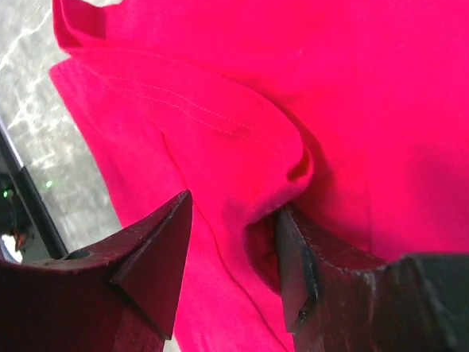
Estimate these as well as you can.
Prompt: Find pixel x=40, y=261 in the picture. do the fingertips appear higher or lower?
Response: Higher.

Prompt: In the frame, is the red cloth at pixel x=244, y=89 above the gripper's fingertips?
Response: Yes.

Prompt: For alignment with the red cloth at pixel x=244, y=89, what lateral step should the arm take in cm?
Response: Right: 0.6 centimeters.

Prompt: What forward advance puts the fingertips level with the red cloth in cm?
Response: Roughly 3.3 centimeters.

